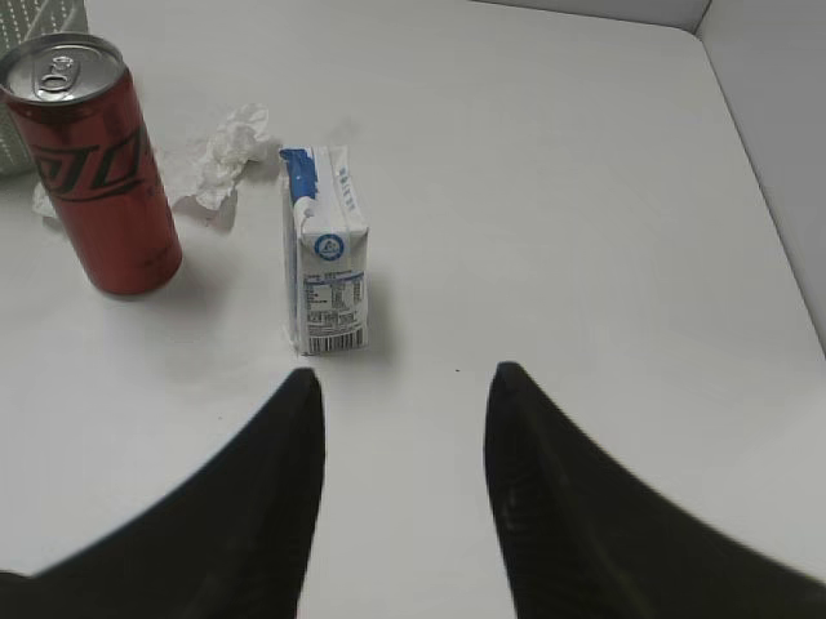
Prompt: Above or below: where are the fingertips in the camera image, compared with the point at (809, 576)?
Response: above

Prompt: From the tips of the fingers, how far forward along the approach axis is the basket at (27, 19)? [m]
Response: 0.370

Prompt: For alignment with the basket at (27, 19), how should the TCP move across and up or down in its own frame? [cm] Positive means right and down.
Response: (-24.9, -5.9)

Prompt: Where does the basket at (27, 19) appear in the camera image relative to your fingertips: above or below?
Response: above

